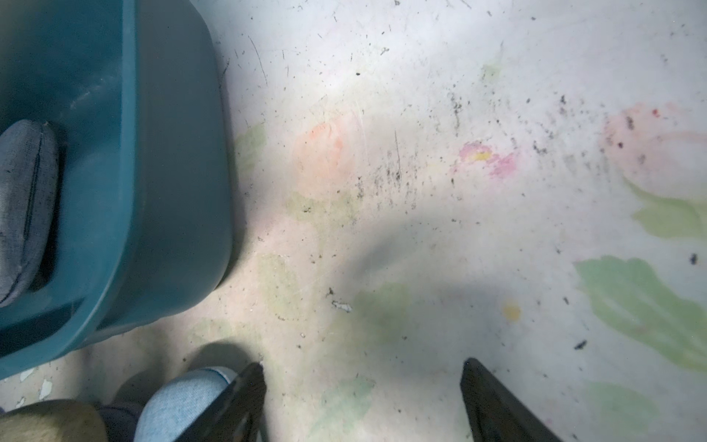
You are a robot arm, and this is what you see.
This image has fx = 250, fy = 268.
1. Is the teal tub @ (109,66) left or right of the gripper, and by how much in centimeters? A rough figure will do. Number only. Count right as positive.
-23
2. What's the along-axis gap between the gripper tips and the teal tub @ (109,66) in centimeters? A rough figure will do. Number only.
20
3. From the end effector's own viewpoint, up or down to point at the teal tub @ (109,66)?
up
